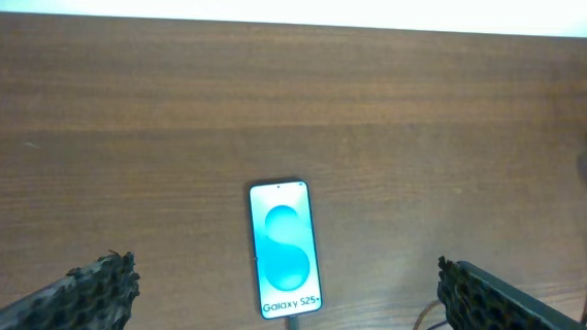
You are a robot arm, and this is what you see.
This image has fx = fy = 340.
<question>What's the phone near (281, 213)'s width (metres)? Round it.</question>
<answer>Somewhere near 0.07 metres.</answer>
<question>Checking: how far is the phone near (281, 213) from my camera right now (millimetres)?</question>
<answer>The camera is 413 millimetres from the phone near (281, 213).</answer>
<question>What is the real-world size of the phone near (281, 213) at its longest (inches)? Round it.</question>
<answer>Around 6 inches long.</answer>
